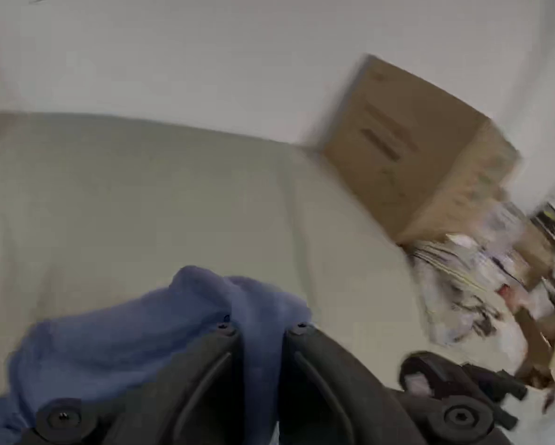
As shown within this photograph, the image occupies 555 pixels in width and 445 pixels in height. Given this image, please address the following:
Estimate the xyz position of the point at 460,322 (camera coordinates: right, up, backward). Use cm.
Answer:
(49.3, -27.4, -58.3)

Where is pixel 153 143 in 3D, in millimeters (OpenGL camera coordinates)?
(-383, 242, -744)

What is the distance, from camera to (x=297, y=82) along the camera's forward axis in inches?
37.06

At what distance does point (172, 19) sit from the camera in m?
0.626

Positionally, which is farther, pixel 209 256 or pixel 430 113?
pixel 430 113

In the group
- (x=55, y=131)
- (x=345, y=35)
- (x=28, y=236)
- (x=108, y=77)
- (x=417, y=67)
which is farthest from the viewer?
(x=417, y=67)

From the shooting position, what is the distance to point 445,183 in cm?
68.7

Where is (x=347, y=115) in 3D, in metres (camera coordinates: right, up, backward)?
(0.306, 0.457, -1.066)

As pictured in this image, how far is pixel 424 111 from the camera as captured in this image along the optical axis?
0.738 meters

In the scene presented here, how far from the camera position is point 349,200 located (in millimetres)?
935

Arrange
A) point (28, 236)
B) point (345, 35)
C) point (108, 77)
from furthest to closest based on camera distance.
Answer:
point (345, 35), point (108, 77), point (28, 236)

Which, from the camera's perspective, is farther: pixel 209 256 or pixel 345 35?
pixel 345 35

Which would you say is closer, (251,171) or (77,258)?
(77,258)

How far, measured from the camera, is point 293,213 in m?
0.737

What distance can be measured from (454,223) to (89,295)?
1.137 meters

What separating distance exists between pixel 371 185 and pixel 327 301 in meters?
0.554

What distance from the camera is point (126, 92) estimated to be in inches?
28.98

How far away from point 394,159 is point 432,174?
0.544 ft

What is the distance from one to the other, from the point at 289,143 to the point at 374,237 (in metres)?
0.568

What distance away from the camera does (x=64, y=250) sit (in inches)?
14.93

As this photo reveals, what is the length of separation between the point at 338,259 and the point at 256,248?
0.218 meters

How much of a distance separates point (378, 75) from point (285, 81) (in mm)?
377

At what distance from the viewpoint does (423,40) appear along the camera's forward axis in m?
0.939
